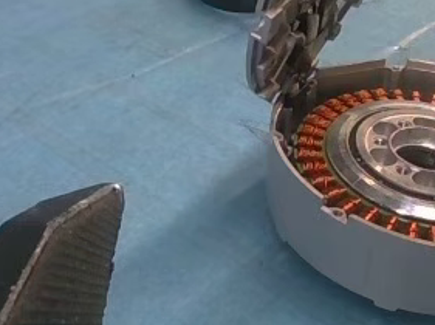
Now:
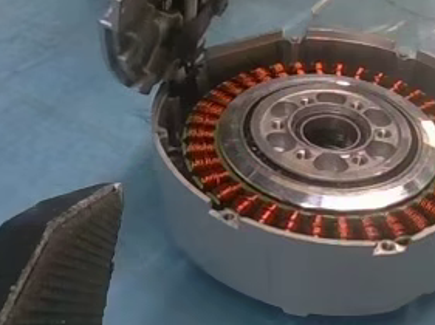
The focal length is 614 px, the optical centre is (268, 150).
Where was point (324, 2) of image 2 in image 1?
[413, 37]
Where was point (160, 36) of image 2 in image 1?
[287, 52]
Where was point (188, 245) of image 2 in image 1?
[295, 241]
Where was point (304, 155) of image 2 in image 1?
[404, 170]
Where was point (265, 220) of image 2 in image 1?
[369, 219]
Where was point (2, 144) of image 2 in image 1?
[123, 139]
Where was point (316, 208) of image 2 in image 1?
[412, 216]
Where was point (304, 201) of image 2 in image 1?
[401, 209]
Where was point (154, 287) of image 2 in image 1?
[259, 276]
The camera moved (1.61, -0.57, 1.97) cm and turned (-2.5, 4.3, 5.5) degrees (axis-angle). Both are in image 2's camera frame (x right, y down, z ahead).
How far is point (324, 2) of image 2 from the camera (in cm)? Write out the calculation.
In image 1: (413, 37)
Lens distortion: small
Without the rotation = (413, 37) rotated by (2.5, -4.3, -5.5) degrees = (354, 0)
Shift in x = 354 - 324 = 30 px
Pixels from centre = 354 - 268 = 86 px
Depth = (focal length * move right - pixels from centre * move ahead) / shift = (614 * 1.61 - 86 * 1.97) / 30 = (988.54 - 169.42) / 30 = 819.12 / 30 = 27.3 cm
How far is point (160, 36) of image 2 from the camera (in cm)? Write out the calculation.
In image 1: (287, 52)
Lens distortion: small
Without the rotation = (287, 52) rotated by (2.5, -4.3, -5.5) degrees = (230, 25)
Shift in x = 230 - 160 = 70 px
Pixels from centre = 230 - 268 = -38 px
Depth = (focal length * move right - pixels from centre * move ahead) / shift = (614 * 1.61 - (-38) * 1.97) / 70 = (988.54 - (-74.86)) / 70 = 1063.4 / 70 = 15.2 cm
